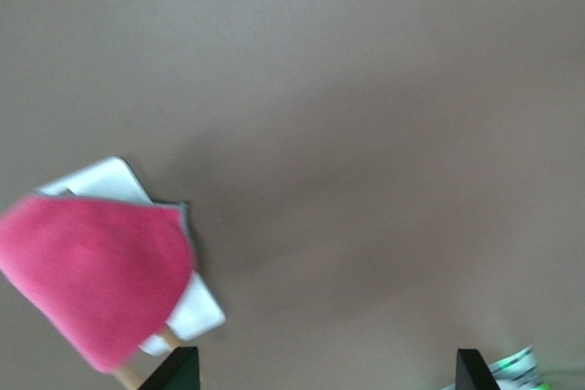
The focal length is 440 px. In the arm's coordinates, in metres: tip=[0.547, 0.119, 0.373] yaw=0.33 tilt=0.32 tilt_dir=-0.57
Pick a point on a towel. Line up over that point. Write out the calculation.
Towel: at (97, 277)
Going straight down, the gripper lands at: (283, 141)
Offset right in the image: about -0.186 m
Offset up in the image: about -0.093 m
Image right, in the arm's axes = (cos(yaw), sin(yaw)) = (cos(0.33), sin(0.33)) = (0.946, 0.324)
Image up, in the arm's axes = (-sin(yaw), cos(yaw)) = (-0.324, 0.946)
Move = offset right * image right + offset up * image up = -0.186 * (0.946, 0.324) + (-0.093) * (-0.324, 0.946) = (-0.146, -0.148) m
Target = tip + move = (0.547, 0.119) + (-0.146, -0.148) = (0.401, -0.029) m
Distance to move = sqrt((-0.146)^2 + (-0.148)^2) = 0.208 m
Lined up already (within 0.02 m)? 0.208 >= 0.02, so no
